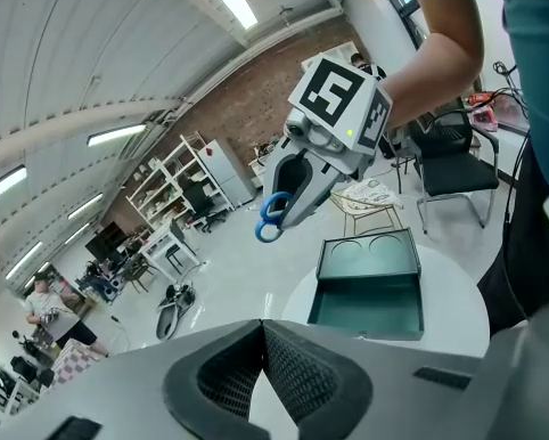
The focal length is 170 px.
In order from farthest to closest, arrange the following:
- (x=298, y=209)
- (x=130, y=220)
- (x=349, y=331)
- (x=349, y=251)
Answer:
(x=130, y=220)
(x=349, y=251)
(x=349, y=331)
(x=298, y=209)

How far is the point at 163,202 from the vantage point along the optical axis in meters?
7.220

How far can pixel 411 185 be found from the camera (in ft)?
9.430

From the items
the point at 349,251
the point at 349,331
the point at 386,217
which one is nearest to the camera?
the point at 349,331

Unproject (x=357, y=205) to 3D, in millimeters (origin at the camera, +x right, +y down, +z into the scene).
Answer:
(877, -159, 1755)

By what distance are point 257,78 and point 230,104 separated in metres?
1.338

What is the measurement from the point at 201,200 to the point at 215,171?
128.3cm

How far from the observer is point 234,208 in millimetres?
6736

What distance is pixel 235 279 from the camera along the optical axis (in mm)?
3060

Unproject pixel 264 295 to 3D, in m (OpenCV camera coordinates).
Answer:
(-0.135, 1.138, 2.423)

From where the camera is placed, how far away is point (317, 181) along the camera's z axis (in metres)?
0.296

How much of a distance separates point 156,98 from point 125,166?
4.581 m

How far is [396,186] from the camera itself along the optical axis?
3049 millimetres

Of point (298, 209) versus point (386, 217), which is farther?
point (386, 217)

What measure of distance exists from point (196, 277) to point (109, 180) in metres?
8.188

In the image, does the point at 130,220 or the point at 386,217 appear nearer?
the point at 386,217

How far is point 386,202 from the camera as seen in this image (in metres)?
1.552

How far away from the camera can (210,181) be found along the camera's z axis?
646.8cm

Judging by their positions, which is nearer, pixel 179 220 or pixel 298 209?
pixel 298 209

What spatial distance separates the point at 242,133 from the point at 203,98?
2.040m

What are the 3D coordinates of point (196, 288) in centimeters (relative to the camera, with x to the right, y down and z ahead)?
(-170.9, 151.1, 336.1)

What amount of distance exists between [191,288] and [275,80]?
6790mm

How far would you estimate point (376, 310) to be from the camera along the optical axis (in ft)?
1.839
